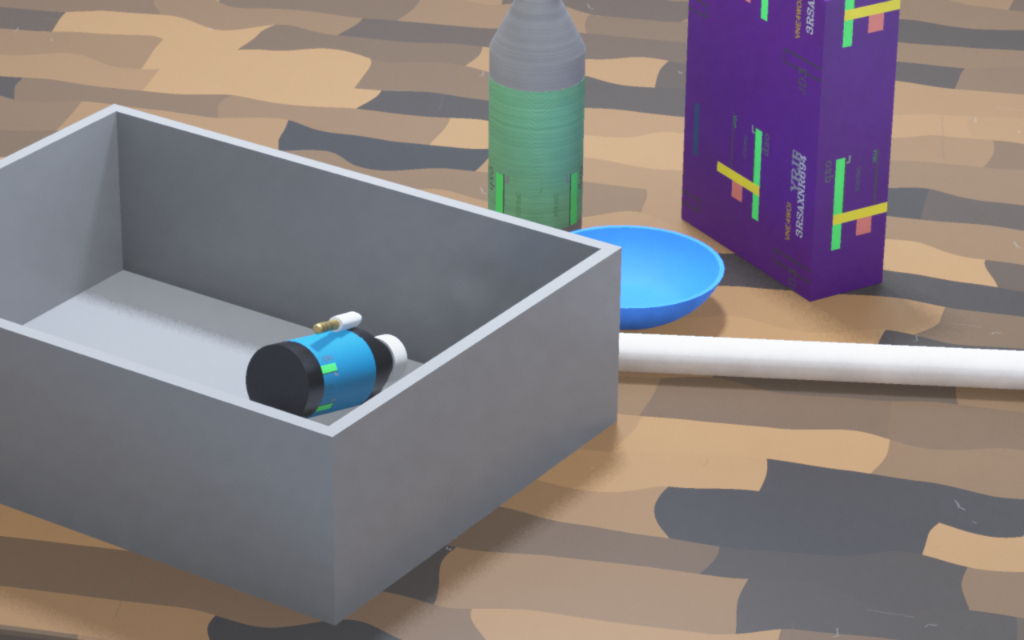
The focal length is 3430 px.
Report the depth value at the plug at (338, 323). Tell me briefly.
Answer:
About 211 cm from the camera.
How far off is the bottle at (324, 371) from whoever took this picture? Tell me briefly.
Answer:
Close to 208 cm.
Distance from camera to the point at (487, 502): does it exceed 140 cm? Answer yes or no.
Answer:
Yes
